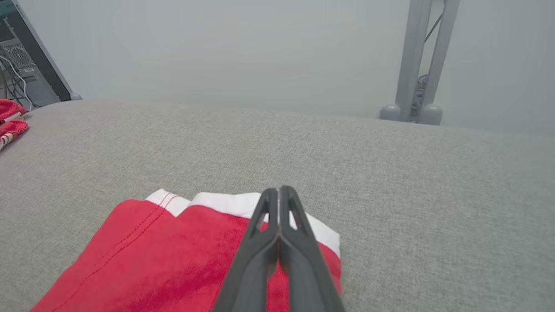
Prompt: Please report the distance between the lens and the spot at pixel (547, 201). Tell me briefly.
Response: 7.1 in.

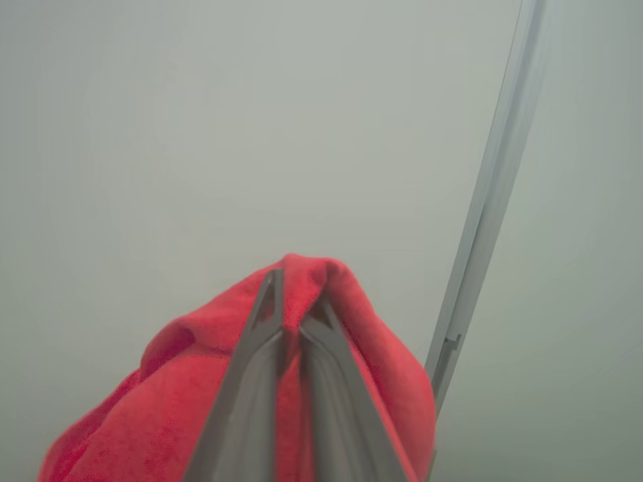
Prompt: Please report the distance between the lens and the spot at pixel (135, 191). Tell me briefly.
Response: 18.4 in.

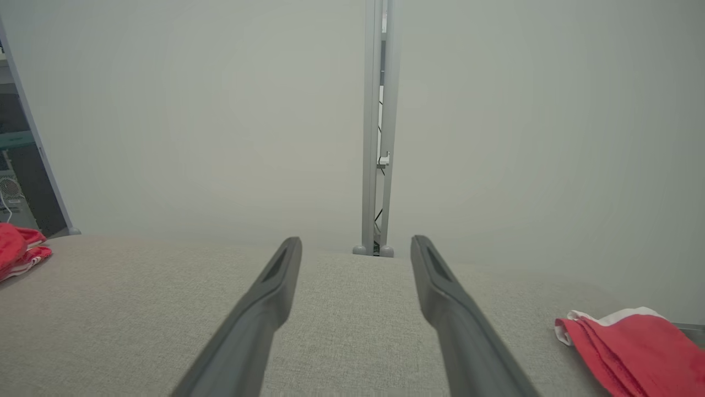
Prompt: Please report the distance between the lens and the red garment located at (633, 342). Tell me briefly.
Response: 9.6 in.

